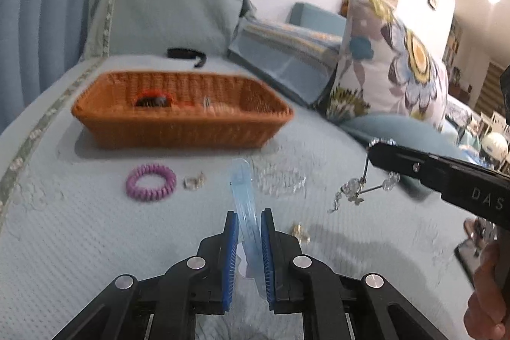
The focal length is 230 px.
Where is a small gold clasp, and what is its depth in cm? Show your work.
Position in the image: (194, 181)
Edge pixels: (182, 186), (205, 178)
Span in pixels = sqrt((205 - 182)^2 + (186 - 178)^2) = 24 px
Real span ≈ 2.7 cm
Distance = focal length * real span / span in pixels = 230 * 2.7 / 24 = 25.9 cm
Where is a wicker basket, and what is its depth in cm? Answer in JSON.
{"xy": [182, 133], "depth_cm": 27.2}
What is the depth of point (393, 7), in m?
1.52
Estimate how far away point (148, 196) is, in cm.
21.0
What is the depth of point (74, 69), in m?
0.63
